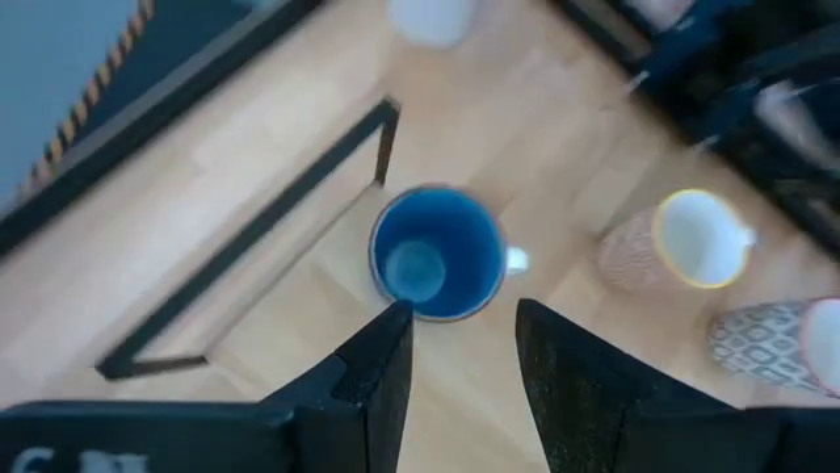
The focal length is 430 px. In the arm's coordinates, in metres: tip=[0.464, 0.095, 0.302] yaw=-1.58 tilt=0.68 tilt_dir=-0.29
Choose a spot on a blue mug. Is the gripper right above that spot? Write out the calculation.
Blue mug: pixel (441, 255)
Going straight down, the gripper lands at: (366, 358)
Offset right in the image: about 0.049 m
Offset up in the image: about 0.076 m
Image right, in the arm's axes = (cos(yaw), sin(yaw)) = (cos(-1.58), sin(-1.58)) = (-0.009, -1.000)
Image up, in the arm's axes = (-sin(yaw), cos(yaw)) = (1.000, -0.009)
Move = offset right * image right + offset up * image up = 0.049 * (-0.009, -1.000) + 0.076 * (1.000, -0.009) = (0.076, -0.050) m
Goal = tip + move = (0.464, 0.095) + (0.076, -0.050) = (0.540, 0.045) m
Distance to move = sqrt(0.076^2 + (-0.050)^2) = 0.091 m
Lined up (within 0.02 m)? 0.091 >= 0.02, so no
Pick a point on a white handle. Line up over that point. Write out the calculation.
White handle: pixel (517, 256)
Going straight down, the gripper lands at: (366, 358)
Offset right in the image: about 0.150 m
Offset up in the image: about 0.100 m
Image right, in the arm's axes = (cos(yaw), sin(yaw)) = (cos(-1.58), sin(-1.58)) = (-0.009, -1.000)
Image up, in the arm's axes = (-sin(yaw), cos(yaw)) = (1.000, -0.009)
Move = offset right * image right + offset up * image up = 0.150 * (-0.009, -1.000) + 0.100 * (1.000, -0.009) = (0.099, -0.151) m
Goal = tip + move = (0.464, 0.095) + (0.099, -0.151) = (0.563, -0.056) m
Distance to move = sqrt(0.099^2 + (-0.151)^2) = 0.181 m
Already lined up (within 0.02 m)? 0.181 >= 0.02, so no
